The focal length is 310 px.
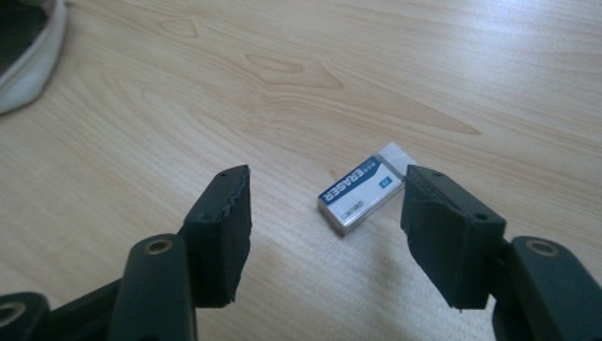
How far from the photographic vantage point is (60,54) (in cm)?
19.2

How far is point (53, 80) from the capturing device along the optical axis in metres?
0.182

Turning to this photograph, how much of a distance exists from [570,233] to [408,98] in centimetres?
9.0

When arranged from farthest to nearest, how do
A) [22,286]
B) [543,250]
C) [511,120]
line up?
[511,120]
[22,286]
[543,250]

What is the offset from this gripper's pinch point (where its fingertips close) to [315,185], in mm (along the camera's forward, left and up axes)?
(29, 2, 0)

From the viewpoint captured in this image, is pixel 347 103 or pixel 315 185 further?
pixel 347 103

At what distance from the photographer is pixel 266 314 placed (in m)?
0.118

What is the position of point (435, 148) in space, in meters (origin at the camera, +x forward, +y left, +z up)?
(0.146, -0.064, 0.010)

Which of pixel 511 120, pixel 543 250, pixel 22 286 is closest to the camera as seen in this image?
pixel 543 250

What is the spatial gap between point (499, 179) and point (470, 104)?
0.140 ft

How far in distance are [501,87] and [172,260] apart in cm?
17.6

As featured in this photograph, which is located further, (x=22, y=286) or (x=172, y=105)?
(x=172, y=105)

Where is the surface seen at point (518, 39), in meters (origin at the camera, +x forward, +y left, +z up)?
(0.176, -0.125, 0.075)

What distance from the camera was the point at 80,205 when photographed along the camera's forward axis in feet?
0.470

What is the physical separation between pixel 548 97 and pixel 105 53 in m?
0.252

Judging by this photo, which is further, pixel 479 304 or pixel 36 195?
pixel 36 195

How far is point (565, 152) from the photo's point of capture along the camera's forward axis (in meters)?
0.141

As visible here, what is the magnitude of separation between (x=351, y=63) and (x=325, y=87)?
0.023 metres

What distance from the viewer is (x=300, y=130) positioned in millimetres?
156

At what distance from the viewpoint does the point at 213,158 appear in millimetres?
151

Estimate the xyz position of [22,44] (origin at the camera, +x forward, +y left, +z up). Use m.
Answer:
(0.167, 0.152, 0.068)

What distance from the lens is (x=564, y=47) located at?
0.560ft

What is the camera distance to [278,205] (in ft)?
0.452

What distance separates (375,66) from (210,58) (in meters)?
0.096

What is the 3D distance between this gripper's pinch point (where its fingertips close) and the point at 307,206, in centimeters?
2.7

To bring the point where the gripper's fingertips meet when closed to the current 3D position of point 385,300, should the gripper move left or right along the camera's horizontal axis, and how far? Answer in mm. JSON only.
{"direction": "right", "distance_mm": 24}

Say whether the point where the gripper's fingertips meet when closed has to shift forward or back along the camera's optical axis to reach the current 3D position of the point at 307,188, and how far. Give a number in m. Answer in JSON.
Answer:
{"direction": "forward", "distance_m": 0.028}
